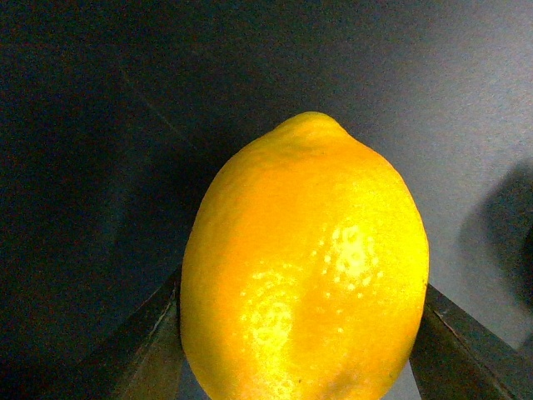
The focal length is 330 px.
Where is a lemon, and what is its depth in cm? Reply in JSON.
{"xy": [304, 267], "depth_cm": 6.4}
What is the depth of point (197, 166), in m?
0.136
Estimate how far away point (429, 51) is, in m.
0.127
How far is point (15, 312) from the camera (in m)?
0.152
